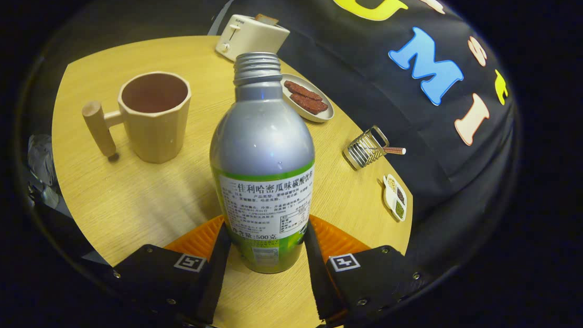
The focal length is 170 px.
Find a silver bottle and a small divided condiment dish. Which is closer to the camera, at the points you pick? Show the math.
Silver bottle: at (262, 165), depth ≈ 7.8 cm
Small divided condiment dish: at (394, 198), depth ≈ 36.4 cm
Comparison: 7.8 < 36.4
Closer: silver bottle
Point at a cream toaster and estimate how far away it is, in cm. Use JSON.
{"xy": [250, 36], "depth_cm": 35.4}
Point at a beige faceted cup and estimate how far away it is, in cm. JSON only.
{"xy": [156, 120], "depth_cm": 14.1}
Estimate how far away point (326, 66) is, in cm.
59.3
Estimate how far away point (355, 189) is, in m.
0.340
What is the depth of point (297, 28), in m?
0.553
